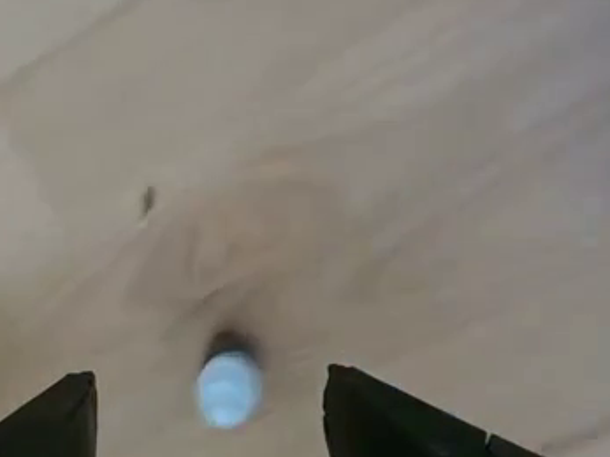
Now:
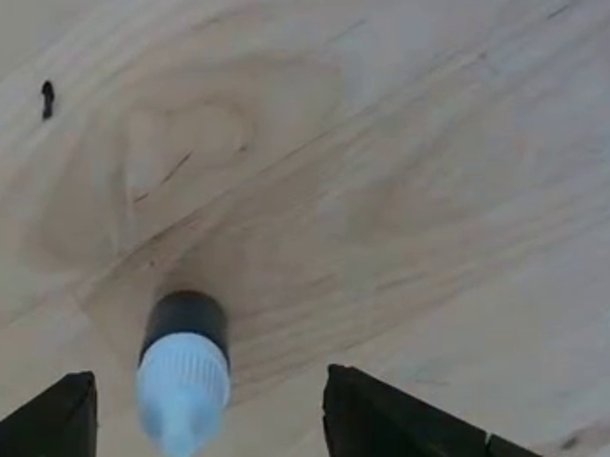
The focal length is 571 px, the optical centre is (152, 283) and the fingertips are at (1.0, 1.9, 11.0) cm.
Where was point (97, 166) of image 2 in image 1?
[177, 245]
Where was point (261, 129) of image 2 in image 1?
[287, 226]
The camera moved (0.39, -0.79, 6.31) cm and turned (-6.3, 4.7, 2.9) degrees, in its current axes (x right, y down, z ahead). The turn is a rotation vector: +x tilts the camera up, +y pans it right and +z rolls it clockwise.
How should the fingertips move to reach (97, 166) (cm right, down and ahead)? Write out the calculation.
Match in image 1: (177, 245)
Lens distortion: small
Corrected for the turn = (177, 245) rotated by (6.3, -4.7, -2.9) degrees = (127, 181)
Parallax in x = 127 - 97 = 30 px
Pixels from centre = 127 - 152 = -25 px
Depth = (focal length × move right - pixels from centre × move ahead) / parallax = (571 × 0.39 - (-25) × 6.31) / 30 = (222.69 - (-157.75)) / 30 = 380.44 / 30 = 12.7 cm
Right of the camera = (x - centre x) × depth / focal length = (97 - 152) × 12.7 / 571 = -1.2 cm
Down from the camera = (y - centre y) × depth / focal length = (166 - 283) × 12.7 / 571 = -2.6 cm
From the fingertips = (right, down, depth) - fingertips = (-1.2, -2.6, 12.7) - (1.0, 1.9, 11.0) = (-2.2, -4.5, 1.7) cm
Between the fingers? no
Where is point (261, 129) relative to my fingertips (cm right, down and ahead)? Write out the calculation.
Match in image 1: (287, 226)
Lens distortion: small
Corrected for the turn = (287, 226) rotated by (6.3, -4.7, -2.9) degrees = (236, 157)
Parallax in y = 157 - 129 = 28 px
Pixels from centre = 157 - 283 = -126 px
Depth = (focal length × move down - pixels from centre × move ahead) / parallax = (571 × (-0.79) - (-126) × 6.31) / 28 = (-451.09 - (-795.06)) / 28 = 343.97 / 28 = 12.3 cm
Right of the camera = (x - centre x) × depth / focal length = (261 - 152) × 12.3 / 571 = 2.3 cm
Down from the camera = (y - centre y) × depth / focal length = (129 - 283) × 12.3 / 571 = -3.3 cm
From the fingertips = (right, down, depth) - fingertips = (2.3, -3.3, 12.3) - (1.0, 1.9, 11.0) = (1.3, -5.2, 1.3) cm
Between the fingers? no
